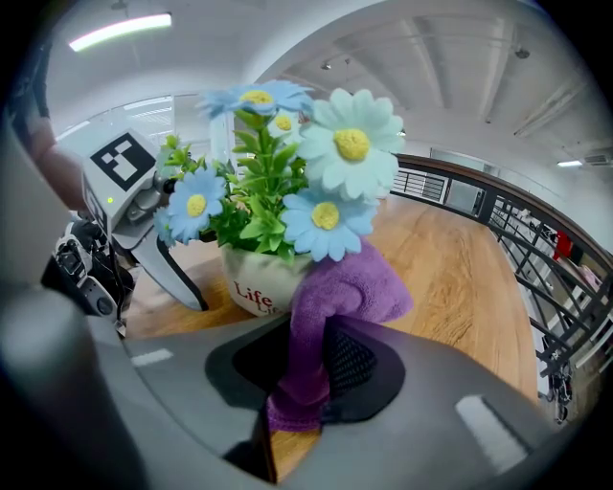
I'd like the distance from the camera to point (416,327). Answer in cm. roughly 11.8 centimeters
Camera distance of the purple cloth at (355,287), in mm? roughly 95 millimeters
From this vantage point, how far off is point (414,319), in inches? roughly 5.0 inches
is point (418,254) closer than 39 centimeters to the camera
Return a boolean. true
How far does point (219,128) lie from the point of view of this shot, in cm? roughly 213.9 centimeters
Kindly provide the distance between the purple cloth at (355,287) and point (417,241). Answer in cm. roughly 27.0 centimeters
